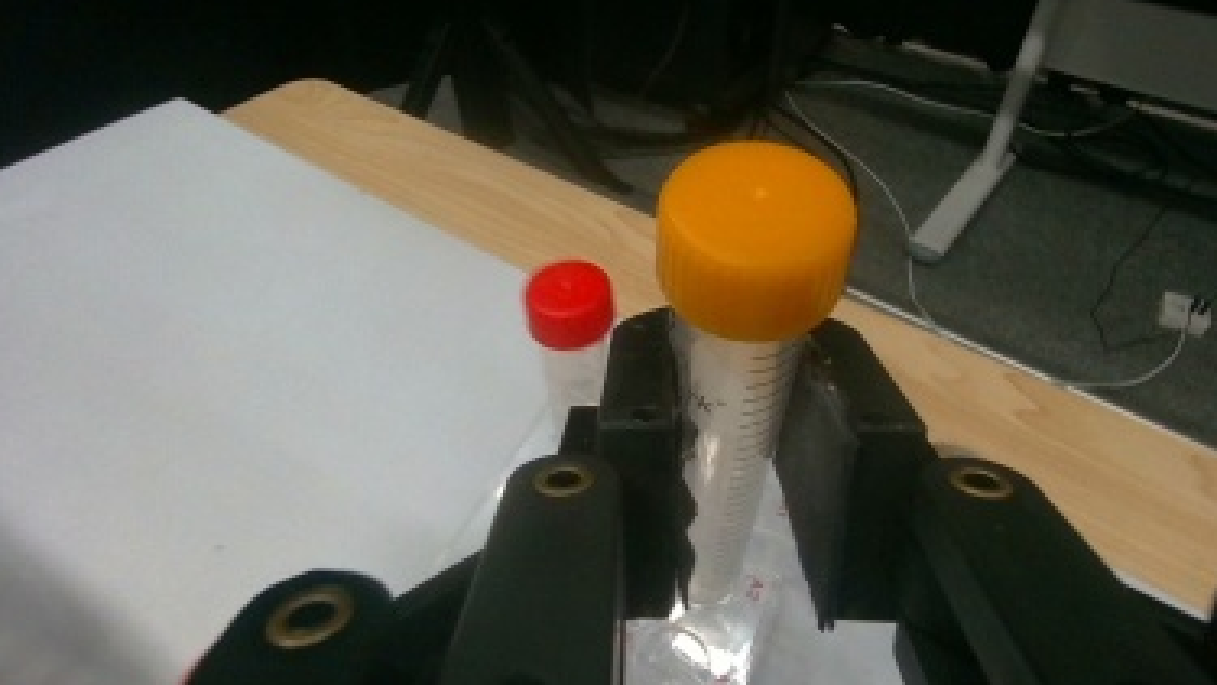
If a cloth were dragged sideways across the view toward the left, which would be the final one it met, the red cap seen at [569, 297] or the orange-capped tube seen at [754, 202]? the red cap
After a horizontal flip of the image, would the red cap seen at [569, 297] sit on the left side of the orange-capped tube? no
